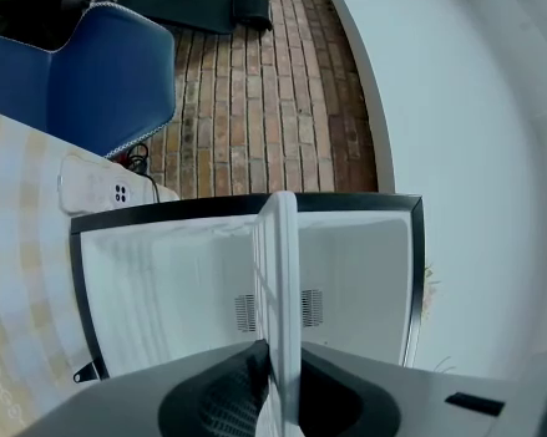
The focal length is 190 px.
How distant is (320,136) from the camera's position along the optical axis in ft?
2.241

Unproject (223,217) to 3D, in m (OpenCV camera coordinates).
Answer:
(-0.054, -0.002, 0.200)

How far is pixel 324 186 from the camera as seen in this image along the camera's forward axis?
2.189 feet

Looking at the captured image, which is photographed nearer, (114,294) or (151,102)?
(114,294)

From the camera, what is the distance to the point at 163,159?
0.640 m

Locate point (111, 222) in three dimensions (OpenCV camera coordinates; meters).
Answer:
(-0.201, -0.002, 0.191)

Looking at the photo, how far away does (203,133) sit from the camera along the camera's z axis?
655 millimetres

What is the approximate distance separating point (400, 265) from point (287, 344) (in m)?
0.217

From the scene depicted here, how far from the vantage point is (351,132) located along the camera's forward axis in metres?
0.693

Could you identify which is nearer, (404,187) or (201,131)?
(404,187)

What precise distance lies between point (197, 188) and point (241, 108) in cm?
34.3

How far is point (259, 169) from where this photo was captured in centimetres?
65.6

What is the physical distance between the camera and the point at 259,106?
2.222ft

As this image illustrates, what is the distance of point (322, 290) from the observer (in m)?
0.408

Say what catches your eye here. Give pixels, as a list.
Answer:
- shelf (278, 289)

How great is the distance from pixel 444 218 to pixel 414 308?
1.816 feet

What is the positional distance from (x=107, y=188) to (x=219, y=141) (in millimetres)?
442

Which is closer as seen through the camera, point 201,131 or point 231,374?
point 231,374
